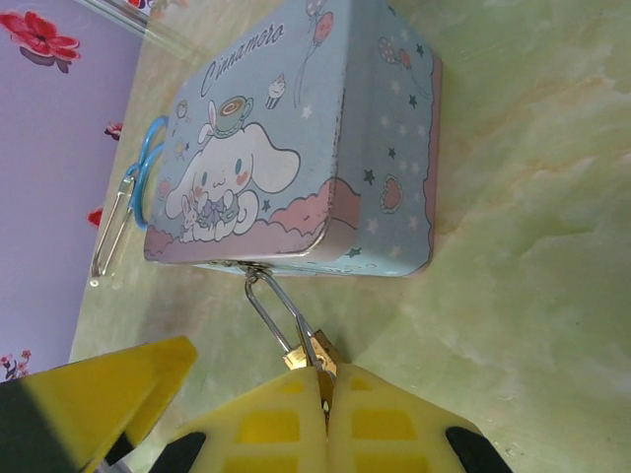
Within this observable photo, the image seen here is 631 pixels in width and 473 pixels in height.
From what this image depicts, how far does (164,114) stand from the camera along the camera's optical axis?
0.520m

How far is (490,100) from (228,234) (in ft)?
0.457

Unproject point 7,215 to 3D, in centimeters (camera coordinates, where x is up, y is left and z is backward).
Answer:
(3.6, 50.8, -62.0)

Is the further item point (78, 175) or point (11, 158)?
point (78, 175)

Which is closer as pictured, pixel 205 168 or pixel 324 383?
pixel 324 383

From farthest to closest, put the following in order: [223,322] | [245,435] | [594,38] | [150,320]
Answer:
[150,320] > [223,322] > [594,38] > [245,435]

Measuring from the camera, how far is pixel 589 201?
0.143 meters

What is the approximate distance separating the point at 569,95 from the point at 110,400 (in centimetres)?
21.2

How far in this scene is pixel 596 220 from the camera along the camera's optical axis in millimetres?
140

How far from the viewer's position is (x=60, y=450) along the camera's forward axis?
0.392 feet

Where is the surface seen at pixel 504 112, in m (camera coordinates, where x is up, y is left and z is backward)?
(0.057, -0.085, -0.174)

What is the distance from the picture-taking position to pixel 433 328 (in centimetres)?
17.7

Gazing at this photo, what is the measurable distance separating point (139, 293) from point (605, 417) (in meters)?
0.444

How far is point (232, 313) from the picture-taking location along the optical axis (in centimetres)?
29.9

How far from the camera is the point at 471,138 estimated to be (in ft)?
0.602

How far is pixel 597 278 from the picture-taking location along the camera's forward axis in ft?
0.446

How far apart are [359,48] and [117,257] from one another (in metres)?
0.497
